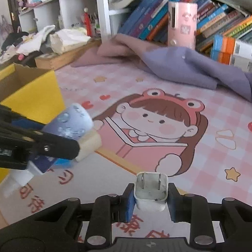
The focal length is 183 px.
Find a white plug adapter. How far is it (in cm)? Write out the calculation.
Location: (151, 191)
Edges: (150, 211), (151, 172)
Size in pixels = √((151 - 150)² + (211 - 172)²) = 39 px
Physical size ≈ 2.8 cm
Distance from the camera = focal length · physical size / size in pixels = 183 · 2.8 / 39 = 13.1 cm
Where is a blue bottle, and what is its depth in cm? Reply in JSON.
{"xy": [70, 123], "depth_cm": 15.3}
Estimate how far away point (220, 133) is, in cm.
30.7
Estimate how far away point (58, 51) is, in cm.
52.4
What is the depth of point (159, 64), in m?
0.416
